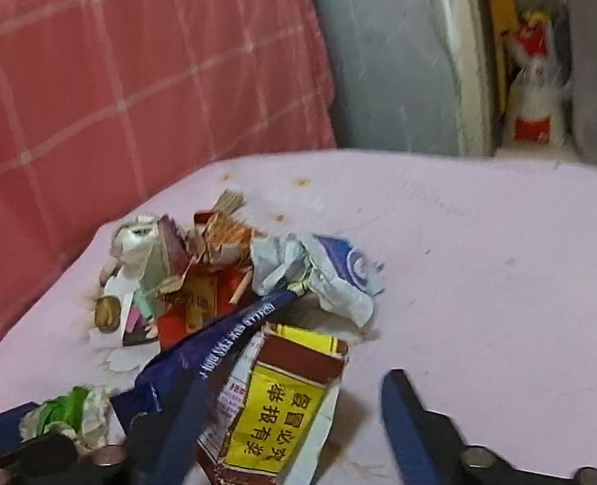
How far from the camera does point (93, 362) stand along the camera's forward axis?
190mm

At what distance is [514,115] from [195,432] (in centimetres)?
161.3

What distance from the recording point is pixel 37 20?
0.231 metres

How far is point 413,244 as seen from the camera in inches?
8.66

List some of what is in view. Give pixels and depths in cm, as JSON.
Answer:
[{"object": "dark blue foil bag", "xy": [186, 353], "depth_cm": 13.3}]

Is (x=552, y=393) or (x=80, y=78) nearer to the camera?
(x=552, y=393)

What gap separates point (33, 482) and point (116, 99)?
335mm

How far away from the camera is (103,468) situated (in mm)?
68

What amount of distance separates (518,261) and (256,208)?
0.180 metres

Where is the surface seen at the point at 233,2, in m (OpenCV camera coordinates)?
(-0.075, -0.290, 0.421)

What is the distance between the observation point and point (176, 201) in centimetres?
32.2

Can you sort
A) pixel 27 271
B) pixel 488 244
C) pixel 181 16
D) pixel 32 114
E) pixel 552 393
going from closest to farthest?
pixel 552 393
pixel 488 244
pixel 32 114
pixel 27 271
pixel 181 16

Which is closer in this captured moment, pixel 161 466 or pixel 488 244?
pixel 161 466

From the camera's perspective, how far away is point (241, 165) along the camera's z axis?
0.350m

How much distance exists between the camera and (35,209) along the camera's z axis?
0.282 metres

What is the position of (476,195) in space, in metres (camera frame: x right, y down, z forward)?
(0.115, -0.032, 0.245)

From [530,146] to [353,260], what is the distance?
4.839 ft

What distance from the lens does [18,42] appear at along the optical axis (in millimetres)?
223
